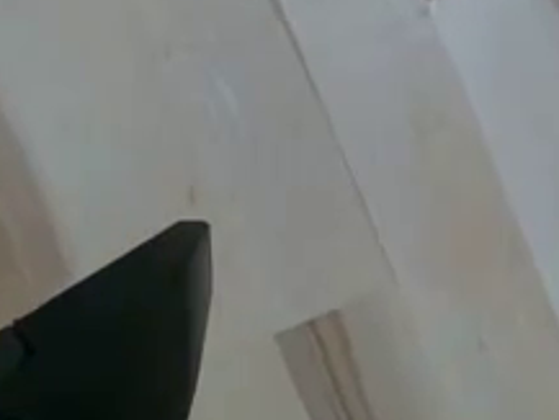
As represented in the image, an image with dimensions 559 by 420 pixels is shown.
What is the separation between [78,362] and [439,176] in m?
0.210

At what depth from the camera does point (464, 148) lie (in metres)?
0.266

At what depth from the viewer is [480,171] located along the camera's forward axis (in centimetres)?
26.7

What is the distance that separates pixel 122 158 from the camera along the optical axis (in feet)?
0.881

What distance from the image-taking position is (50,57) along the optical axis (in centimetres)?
26.5

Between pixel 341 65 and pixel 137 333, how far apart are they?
0.195 metres

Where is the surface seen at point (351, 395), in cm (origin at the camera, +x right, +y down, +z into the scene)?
(2.4, 5.9, 27.6)

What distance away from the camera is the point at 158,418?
89mm

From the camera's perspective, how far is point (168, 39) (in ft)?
0.866

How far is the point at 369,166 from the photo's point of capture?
0.267 metres

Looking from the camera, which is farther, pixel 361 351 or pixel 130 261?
pixel 361 351

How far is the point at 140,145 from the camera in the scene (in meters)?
0.268

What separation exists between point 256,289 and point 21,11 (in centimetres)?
11.6

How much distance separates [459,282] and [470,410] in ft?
0.139

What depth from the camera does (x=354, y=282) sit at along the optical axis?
27.2 centimetres

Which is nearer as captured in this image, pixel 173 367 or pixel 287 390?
pixel 173 367

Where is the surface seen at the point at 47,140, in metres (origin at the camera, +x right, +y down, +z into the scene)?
(-0.073, -0.023, 0.268)

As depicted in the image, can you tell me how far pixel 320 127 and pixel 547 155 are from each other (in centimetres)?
7.4

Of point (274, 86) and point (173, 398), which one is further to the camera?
point (274, 86)

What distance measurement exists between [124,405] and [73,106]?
20.3cm

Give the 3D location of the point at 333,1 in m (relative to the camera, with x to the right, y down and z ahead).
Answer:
(0.018, -0.067, 0.261)
